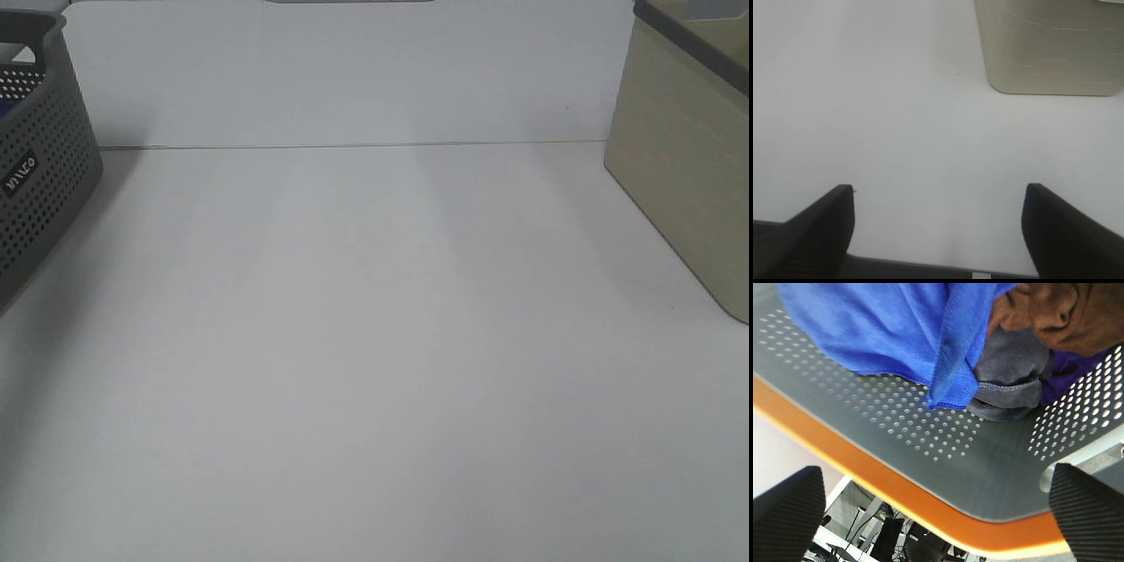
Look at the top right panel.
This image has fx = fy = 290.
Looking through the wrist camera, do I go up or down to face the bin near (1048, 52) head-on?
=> up
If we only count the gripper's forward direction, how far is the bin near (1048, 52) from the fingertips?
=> 27.3 cm
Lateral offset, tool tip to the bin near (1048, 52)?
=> right 14.4 cm
